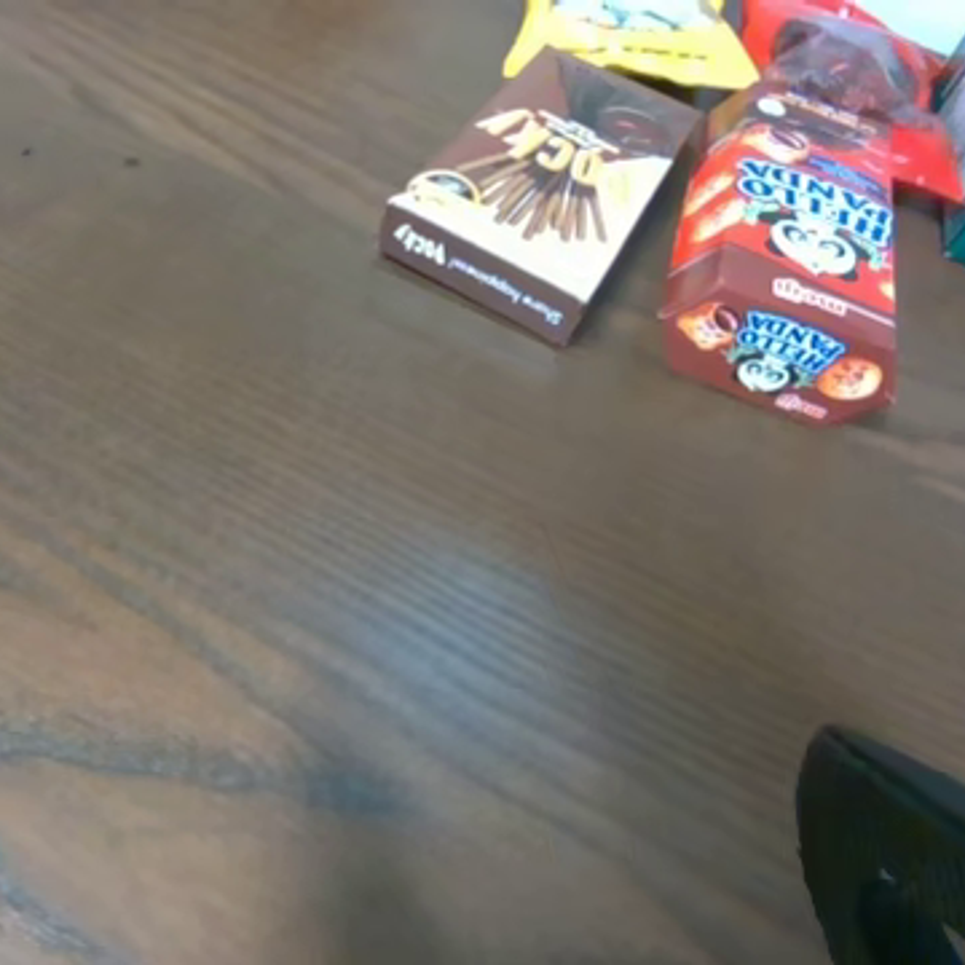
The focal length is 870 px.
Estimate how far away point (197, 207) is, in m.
0.315
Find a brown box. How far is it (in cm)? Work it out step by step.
Location: (513, 218)
Endpoints: (458, 135), (627, 233)
Span in pixels = √((627 − 458)² + (233 − 135)²) = 195 px
Real span ≈ 7.1 cm
Distance from the camera = focal length × real span / span in pixels = 870 × 7.1 / 195 = 31.7 cm
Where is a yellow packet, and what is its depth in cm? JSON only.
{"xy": [655, 38], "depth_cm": 39.0}
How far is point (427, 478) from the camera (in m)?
0.259
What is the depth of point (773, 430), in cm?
29.1
